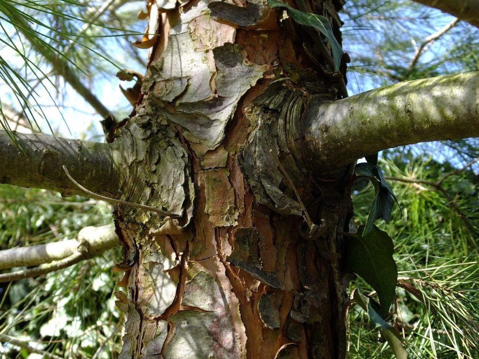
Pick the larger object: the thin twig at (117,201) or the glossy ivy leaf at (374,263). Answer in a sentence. The bigger one is the thin twig.
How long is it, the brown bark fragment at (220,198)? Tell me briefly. Best guess, 0.05 m.
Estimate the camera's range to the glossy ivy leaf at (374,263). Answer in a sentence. It's roughly 0.60 m from the lens.
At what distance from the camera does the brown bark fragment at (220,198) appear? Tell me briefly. Somewhere near 0.56 m.
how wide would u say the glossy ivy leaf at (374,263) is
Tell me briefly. 0.04 m
